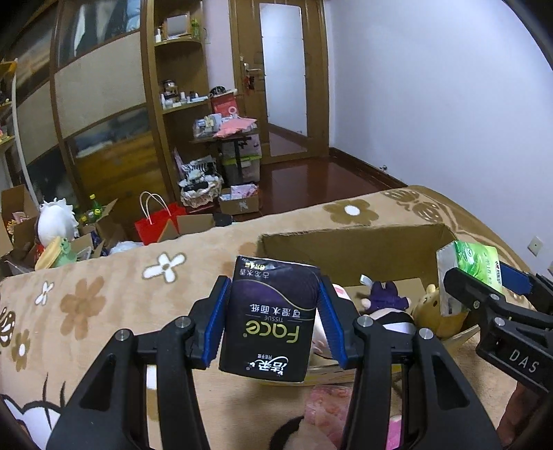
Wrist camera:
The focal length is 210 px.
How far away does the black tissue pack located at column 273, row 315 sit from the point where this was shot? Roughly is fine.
Around 10 cm
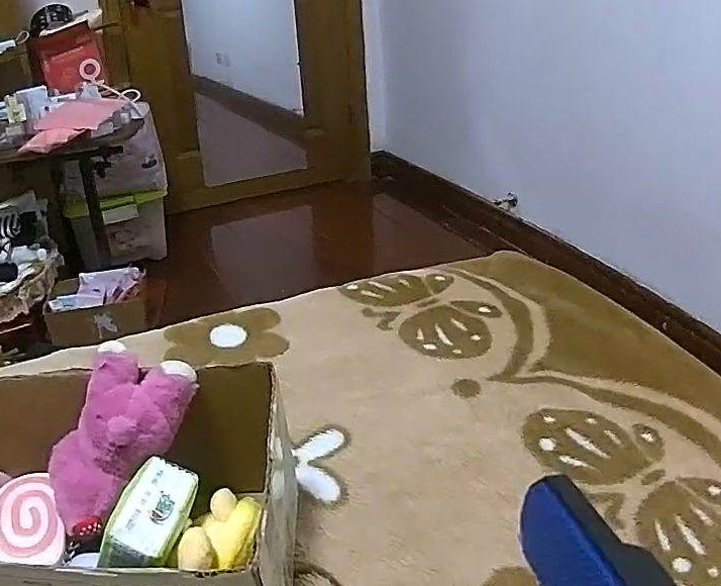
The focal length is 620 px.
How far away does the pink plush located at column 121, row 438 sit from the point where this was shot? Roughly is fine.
Around 30 cm
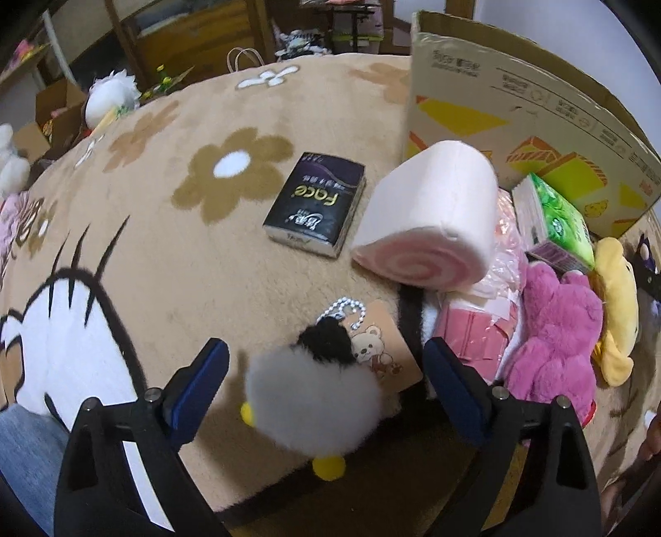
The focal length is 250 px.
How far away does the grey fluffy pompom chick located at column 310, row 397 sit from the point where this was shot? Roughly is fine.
Around 9 cm
